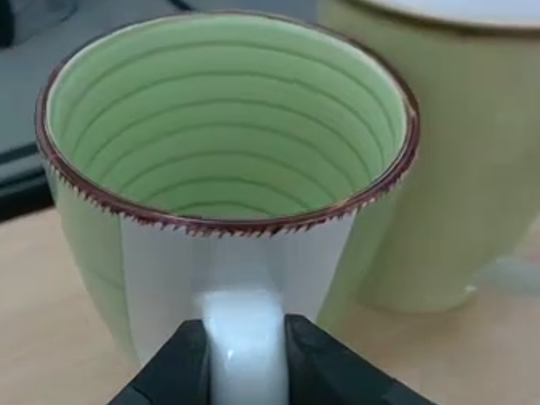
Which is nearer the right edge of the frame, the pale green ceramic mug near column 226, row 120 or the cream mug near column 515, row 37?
the cream mug
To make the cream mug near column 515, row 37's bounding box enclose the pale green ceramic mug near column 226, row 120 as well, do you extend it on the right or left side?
left
